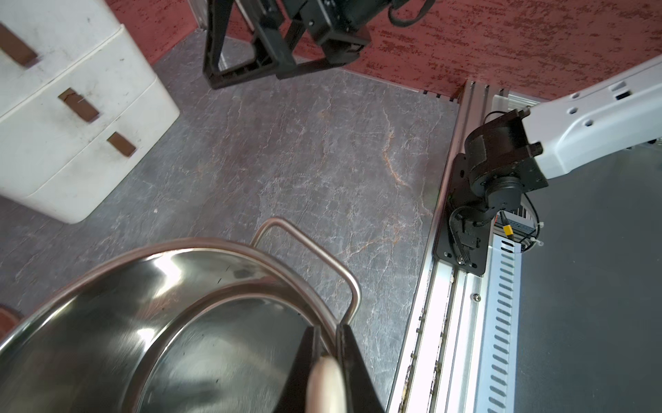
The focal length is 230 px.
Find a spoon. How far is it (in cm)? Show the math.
Pixel: (324, 382)
Opposite edges: (307, 384), (344, 384)
Apparent span = 344 − 307 = 37 px
Physical span ≈ 1.1 cm
Distance = focal length × physical span / apparent span = 230 × 1.1 / 37 = 6.8 cm
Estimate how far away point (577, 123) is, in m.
0.211
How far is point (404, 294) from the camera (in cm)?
32.8
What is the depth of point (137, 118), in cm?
40.7
